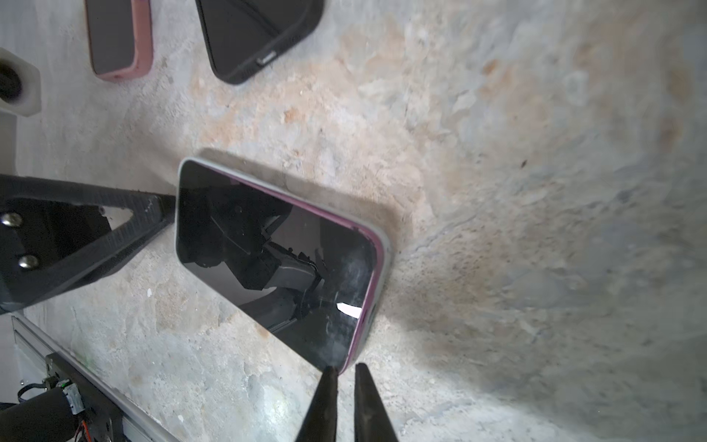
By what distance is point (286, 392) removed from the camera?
159 mm

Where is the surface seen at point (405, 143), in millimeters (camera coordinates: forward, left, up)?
(108, -28, 39)

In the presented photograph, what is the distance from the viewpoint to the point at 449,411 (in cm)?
11.3

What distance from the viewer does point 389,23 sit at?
105 mm

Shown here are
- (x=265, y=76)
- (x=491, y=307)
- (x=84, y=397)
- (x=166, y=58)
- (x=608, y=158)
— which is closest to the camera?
(x=608, y=158)

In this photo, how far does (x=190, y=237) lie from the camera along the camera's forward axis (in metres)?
0.166

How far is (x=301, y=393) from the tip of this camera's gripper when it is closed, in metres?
0.074

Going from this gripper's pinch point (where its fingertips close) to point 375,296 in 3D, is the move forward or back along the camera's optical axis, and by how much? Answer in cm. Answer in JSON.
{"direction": "forward", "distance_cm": 2.0}

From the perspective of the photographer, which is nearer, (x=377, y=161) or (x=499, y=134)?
(x=499, y=134)

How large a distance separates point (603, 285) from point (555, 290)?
1.3 cm

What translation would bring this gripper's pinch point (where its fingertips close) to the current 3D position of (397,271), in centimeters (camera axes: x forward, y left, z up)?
(2.2, -2.8, 3.6)

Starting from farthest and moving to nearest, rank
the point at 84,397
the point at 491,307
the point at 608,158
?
the point at 84,397 > the point at 491,307 > the point at 608,158

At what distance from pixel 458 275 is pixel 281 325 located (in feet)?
0.303

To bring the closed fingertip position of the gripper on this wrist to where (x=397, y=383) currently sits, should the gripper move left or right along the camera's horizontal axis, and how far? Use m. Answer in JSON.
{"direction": "right", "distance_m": 0.030}

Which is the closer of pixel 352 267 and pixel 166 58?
pixel 352 267

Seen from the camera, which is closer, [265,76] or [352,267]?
[352,267]

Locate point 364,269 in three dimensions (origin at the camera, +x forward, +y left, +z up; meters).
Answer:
(0.107, -0.010, -0.012)

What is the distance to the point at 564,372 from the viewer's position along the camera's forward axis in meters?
0.091

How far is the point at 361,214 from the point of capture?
0.121m

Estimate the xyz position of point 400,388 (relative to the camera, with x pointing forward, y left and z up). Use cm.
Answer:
(12.3, -3.0, -6.9)

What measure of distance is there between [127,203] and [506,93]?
0.645 ft

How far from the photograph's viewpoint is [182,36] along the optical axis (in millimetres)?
165

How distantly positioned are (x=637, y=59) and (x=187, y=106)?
0.722 ft

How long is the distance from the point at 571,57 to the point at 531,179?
0.122ft

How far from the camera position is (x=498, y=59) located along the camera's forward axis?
9.0 centimetres

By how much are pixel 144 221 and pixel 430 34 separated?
0.579 feet

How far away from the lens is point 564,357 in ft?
0.298
